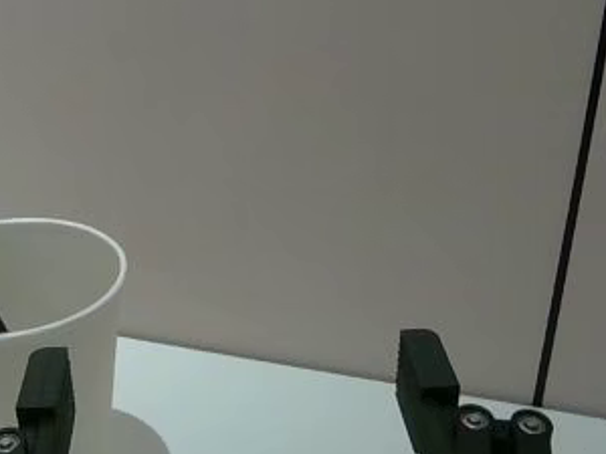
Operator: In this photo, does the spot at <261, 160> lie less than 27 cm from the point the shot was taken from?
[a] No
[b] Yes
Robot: [a]
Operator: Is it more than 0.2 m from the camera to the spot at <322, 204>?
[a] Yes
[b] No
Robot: [a]
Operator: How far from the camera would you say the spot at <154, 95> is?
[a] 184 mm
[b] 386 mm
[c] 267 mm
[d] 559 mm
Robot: [b]
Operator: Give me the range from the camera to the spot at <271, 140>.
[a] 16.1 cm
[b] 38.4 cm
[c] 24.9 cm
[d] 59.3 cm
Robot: [b]
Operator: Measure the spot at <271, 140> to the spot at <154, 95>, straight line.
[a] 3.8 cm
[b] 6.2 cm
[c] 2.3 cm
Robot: [b]
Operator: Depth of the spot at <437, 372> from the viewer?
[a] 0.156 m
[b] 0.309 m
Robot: [a]
